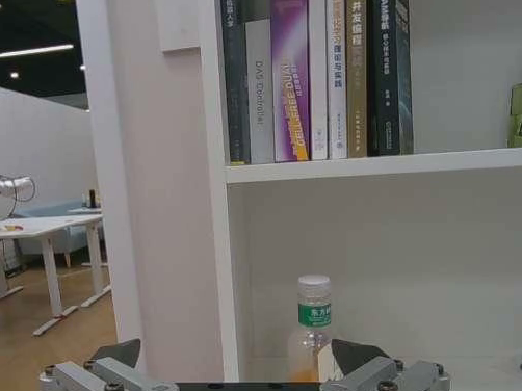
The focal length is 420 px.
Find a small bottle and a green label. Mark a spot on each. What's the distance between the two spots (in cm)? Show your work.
Small bottle: at (312, 361), depth ≈ 50.6 cm
Green label: at (312, 315), depth ≈ 50.4 cm
Gap across the image ≈ 5.5 cm
Depth gap = 50.6 − 50.4 = 0.2 cm
Straight-line distance = √(gap across the image² + depth gap²) = √(5.5² + 0.2²) = 5.5 cm
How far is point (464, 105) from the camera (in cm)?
62.2
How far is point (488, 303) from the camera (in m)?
0.689
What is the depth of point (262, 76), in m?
0.501
